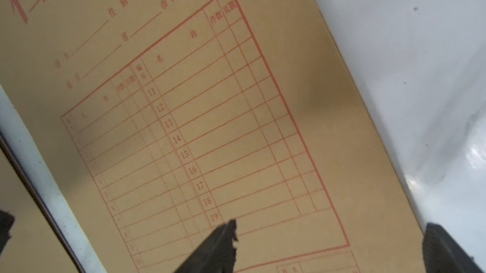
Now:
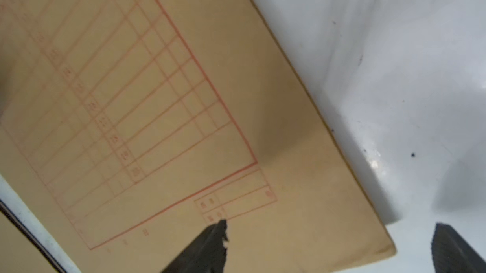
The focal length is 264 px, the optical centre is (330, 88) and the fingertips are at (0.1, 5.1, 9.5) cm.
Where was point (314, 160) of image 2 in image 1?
[405, 253]
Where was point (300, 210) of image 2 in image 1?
out of view
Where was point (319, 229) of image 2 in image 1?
out of view
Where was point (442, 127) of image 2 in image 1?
out of view
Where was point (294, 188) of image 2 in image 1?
out of view
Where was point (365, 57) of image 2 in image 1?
[446, 176]
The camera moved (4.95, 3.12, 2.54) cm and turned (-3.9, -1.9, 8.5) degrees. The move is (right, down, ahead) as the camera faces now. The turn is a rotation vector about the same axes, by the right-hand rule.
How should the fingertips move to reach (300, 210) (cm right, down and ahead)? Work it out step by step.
Match in image 1: out of view, so can't triangulate
Estimated depth ~ 12.4 cm
Right of the camera ~ -1.4 cm
Down from the camera ~ 5.3 cm
Offset = (right, down, depth) - fingertips = (-1.4, 5.3, 12.4) - (0.1, 5.1, 9.5) = (-1.5, 0.2, 2.9) cm
Is that point where the fingertips would close? no
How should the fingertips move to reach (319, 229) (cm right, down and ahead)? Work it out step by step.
Match in image 1: out of view, so can't triangulate
Estimated depth ~ 12.4 cm
Right of the camera ~ -0.5 cm
Down from the camera ~ 6.2 cm
Offset = (right, down, depth) - fingertips = (-0.5, 6.2, 12.4) - (0.1, 5.1, 9.5) = (-0.6, 1.1, 2.9) cm
Is that point where the fingertips would close? no
